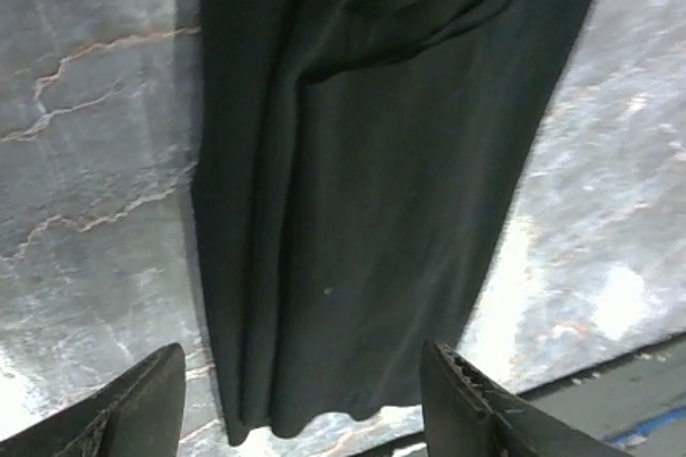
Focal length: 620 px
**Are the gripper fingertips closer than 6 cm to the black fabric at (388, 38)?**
No.

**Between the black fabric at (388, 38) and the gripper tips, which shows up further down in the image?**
The gripper tips.

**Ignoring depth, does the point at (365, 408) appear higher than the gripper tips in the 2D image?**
No.

